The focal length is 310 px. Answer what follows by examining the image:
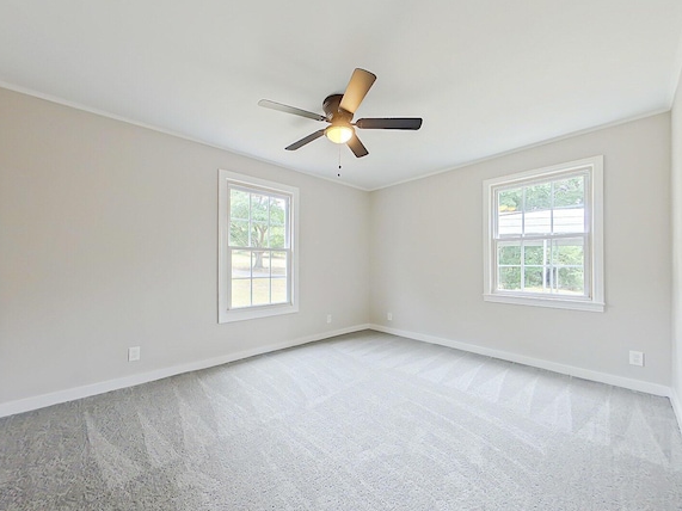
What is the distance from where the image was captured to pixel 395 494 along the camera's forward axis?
62.6 inches

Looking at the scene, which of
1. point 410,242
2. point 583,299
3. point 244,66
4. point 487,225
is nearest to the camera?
point 244,66

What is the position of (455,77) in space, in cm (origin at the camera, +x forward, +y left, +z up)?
(229, -82, 128)

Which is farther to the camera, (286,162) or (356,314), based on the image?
(356,314)

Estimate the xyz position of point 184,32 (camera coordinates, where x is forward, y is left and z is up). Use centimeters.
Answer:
(185, 93, 132)

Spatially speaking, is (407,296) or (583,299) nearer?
(583,299)

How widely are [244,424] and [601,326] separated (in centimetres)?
345

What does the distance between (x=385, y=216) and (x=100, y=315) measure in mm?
4016

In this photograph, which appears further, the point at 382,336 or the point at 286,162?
the point at 382,336

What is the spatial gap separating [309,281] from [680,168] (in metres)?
3.83

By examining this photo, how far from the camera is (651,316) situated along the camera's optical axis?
2.87 m

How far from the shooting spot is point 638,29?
1.86 metres

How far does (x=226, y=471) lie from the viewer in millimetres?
1741

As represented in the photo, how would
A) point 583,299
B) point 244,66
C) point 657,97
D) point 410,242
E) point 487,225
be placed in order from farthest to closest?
1. point 410,242
2. point 487,225
3. point 583,299
4. point 657,97
5. point 244,66

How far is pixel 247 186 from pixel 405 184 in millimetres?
2437

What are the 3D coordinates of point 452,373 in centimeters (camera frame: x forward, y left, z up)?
(333, -118, -127)

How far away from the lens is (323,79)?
7.48ft

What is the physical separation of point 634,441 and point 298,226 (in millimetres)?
3826

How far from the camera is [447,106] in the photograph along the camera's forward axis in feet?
8.86

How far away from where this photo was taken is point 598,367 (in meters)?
3.12

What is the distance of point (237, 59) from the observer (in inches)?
81.6

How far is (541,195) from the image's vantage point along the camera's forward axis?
142 inches

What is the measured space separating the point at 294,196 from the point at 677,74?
3.70 meters
